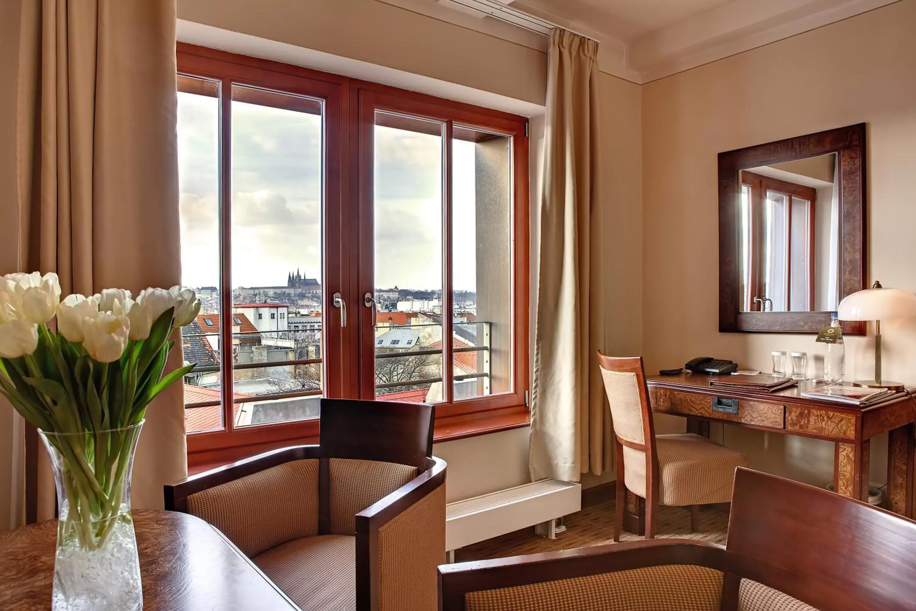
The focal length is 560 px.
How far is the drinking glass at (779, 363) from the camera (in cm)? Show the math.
Edge pixels: (778, 350), (778, 376)
Real size parallel to the image plane ≈ 12.5 cm
Size in pixels = 376 - 350 = 26 px
Depth = focal length * real size / size in pixels = 560 * 12.5 / 26 = 269.2 cm
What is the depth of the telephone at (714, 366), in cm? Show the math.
Edge pixels: (685, 364), (737, 370)
Real size parallel to the image plane ≈ 26.9 cm
Size in pixels = sqrt((737 - 685)^2 + (370 - 364)^2) = 52 px
Depth = focal length * real size / size in pixels = 560 * 26.9 / 52 = 289.7 cm
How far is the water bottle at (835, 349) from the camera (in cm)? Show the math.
Edge pixels: (835, 316), (833, 383)
Real size parallel to the image plane ≈ 29.6 cm
Size in pixels = sqrt((835 - 833)^2 + (383 - 316)^2) = 67 px
Depth = focal length * real size / size in pixels = 560 * 29.6 / 67 = 247.4 cm
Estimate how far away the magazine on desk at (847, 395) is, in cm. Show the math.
Edge pixels: (800, 394), (894, 392)
Real size parallel to the image plane ≈ 37.0 cm
Size in pixels = sqrt((894 - 800)^2 + (394 - 392)^2) = 94 px
Depth = focal length * real size / size in pixels = 560 * 37.0 / 94 = 220.4 cm
